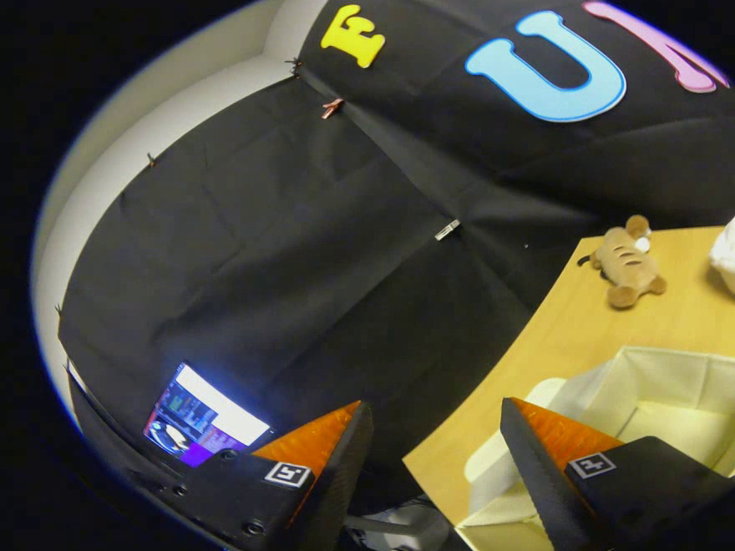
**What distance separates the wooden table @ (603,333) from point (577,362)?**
roughly 7.9 centimetres

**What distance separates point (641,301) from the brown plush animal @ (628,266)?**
roughly 7.9 centimetres

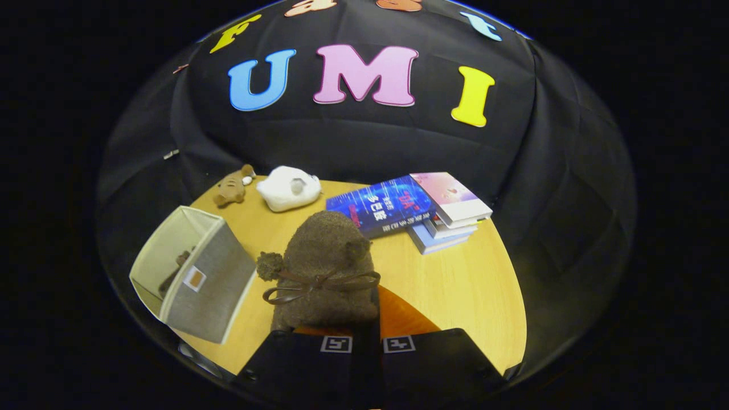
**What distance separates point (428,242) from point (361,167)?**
roughly 45.7 centimetres

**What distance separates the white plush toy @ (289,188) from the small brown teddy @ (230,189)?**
roughly 27.8 centimetres

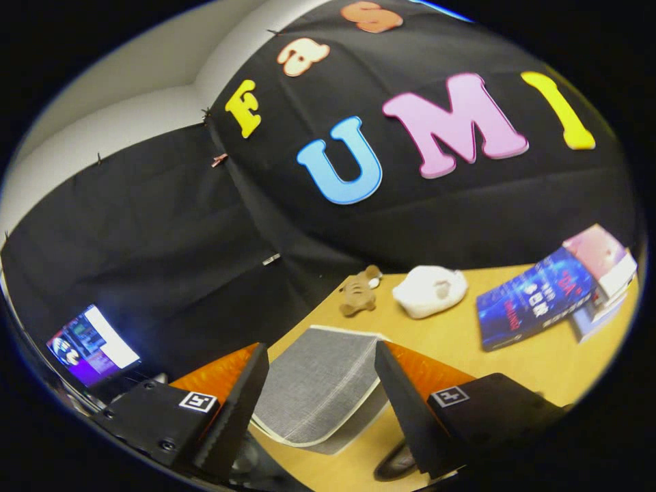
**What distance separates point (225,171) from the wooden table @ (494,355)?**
roughly 156.1 centimetres

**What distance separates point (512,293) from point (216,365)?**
roughly 53.8 centimetres

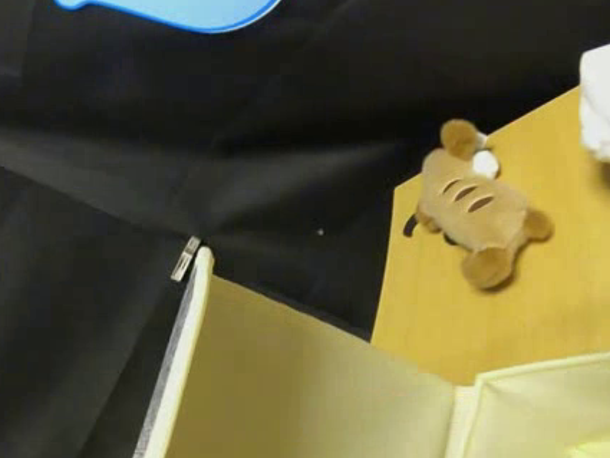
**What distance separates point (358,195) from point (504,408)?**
roughly 66.5 centimetres

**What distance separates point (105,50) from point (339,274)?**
roughly 65.2 centimetres

